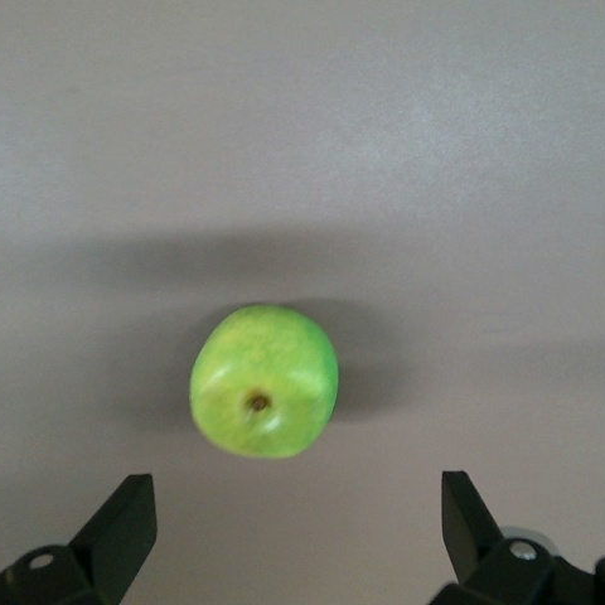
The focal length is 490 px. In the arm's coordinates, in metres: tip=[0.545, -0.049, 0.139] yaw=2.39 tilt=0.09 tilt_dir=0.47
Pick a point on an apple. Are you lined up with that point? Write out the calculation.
Apple: pixel (262, 381)
Where the gripper would land: (313, 387)
Gap right in the image ~ -0.025 m
Gap up in the image ~ 0.005 m
Image right, in the arm's axes = (cos(yaw), sin(yaw)) = (cos(2.39), sin(2.39)) = (-0.731, 0.683)
Image up, in the arm's axes = (-sin(yaw), cos(yaw)) = (-0.683, -0.731)
Move = gap right * image right + gap up * image up = -0.025 * (-0.731, 0.683) + 0.005 * (-0.683, -0.731) = (0.015, -0.021) m
New position = tip + move = (0.545, -0.049) + (0.015, -0.021) = (0.560, -0.070) m
Distance to move = sqrt(0.015**2 + (-0.021)**2) = 0.026 m
Lined up (within 0.02 m)? 0.026 >= 0.02, so no
